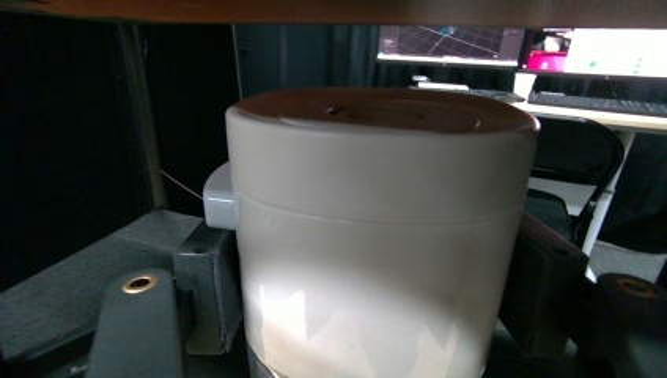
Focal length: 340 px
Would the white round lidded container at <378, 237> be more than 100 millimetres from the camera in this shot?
No
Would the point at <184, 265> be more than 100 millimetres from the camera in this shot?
No
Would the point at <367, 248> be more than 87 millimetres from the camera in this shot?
No
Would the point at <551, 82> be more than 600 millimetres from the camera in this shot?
Yes
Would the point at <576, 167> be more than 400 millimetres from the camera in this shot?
Yes
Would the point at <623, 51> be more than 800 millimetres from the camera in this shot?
Yes
